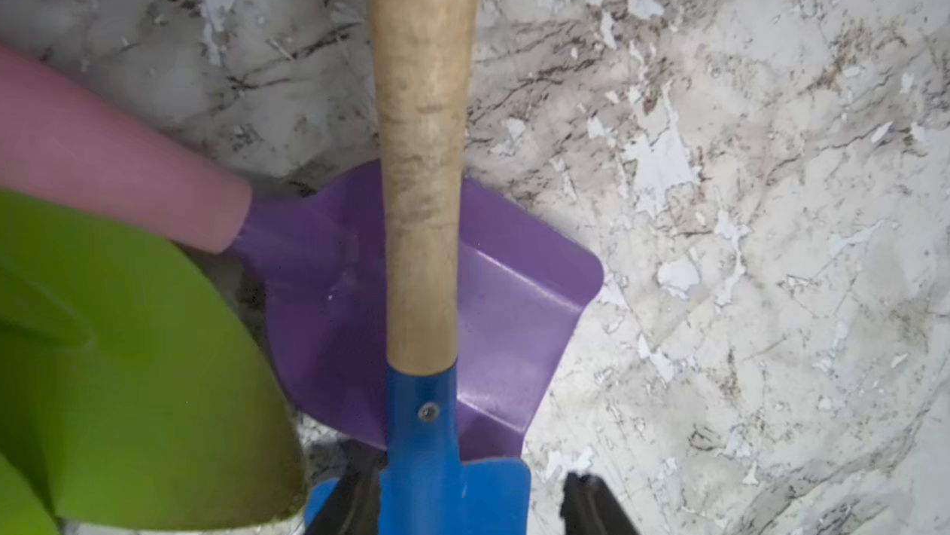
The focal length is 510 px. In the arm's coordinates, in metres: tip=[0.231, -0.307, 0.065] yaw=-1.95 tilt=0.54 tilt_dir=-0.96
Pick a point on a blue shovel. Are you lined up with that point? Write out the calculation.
Blue shovel: at (455, 509)
Where the gripper would land: (426, 424)
Offset right in the image ≈ 0.009 m
Offset up in the image ≈ -0.026 m
Image right, in the arm's axes = (cos(yaw), sin(yaw)) = (cos(-1.95), sin(-1.95)) = (-0.370, -0.929)
Image up, in the arm's axes = (-sin(yaw), cos(yaw)) = (0.929, -0.370)
Move = offset right × image right + offset up × image up = 0.009 × (-0.370, -0.929) + (-0.026) × (0.929, -0.370) = (-0.027, 0.001) m
Target = tip + move = (0.231, -0.307) + (-0.027, 0.001) = (0.204, -0.306) m
Length of the move = √((-0.027)² + 0.001²) = 0.027 m
Lined up (within 0.02 m)? 0.027 ≥ 0.02, so no
